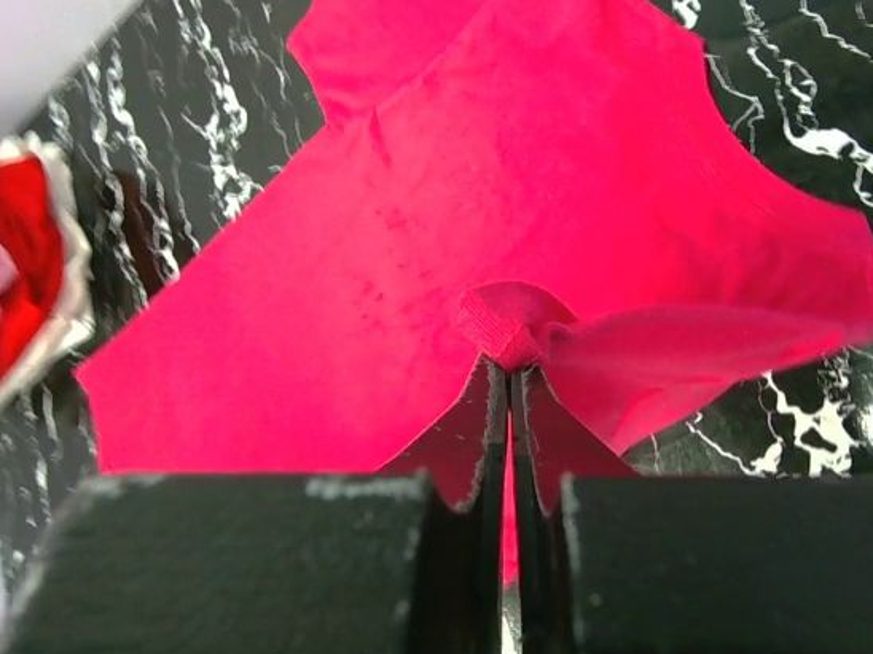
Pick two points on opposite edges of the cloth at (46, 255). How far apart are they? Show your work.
True size ≈ 24.4 cm
Edges: (46, 144), (46, 368)
Size in the image = 368 - 144 = 224 px
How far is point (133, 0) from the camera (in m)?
0.637
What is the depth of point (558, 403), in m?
0.109
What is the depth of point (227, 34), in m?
0.567
